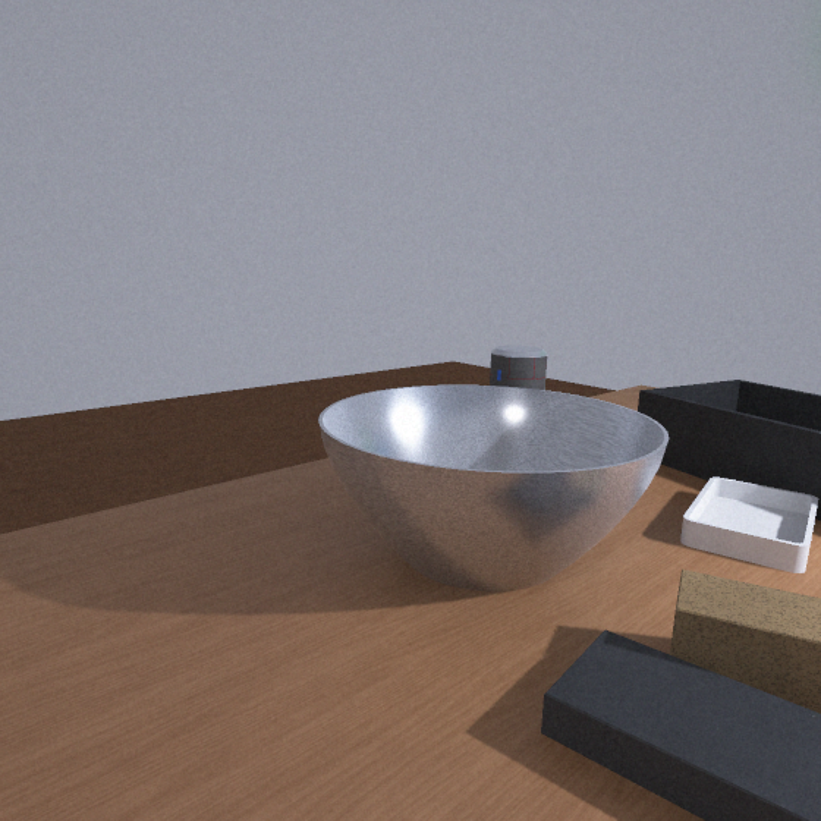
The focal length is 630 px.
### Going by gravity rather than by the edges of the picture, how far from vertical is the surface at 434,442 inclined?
30°

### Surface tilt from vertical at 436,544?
33°

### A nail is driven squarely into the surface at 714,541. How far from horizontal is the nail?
0°

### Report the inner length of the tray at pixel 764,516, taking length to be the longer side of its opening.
11.9cm

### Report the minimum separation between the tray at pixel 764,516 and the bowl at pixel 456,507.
6.9cm

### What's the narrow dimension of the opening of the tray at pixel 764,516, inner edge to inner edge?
7.8cm

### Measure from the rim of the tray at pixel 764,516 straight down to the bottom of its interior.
1.7cm

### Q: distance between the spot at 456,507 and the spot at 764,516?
34.4cm

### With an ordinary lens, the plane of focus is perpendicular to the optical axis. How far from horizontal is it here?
77°

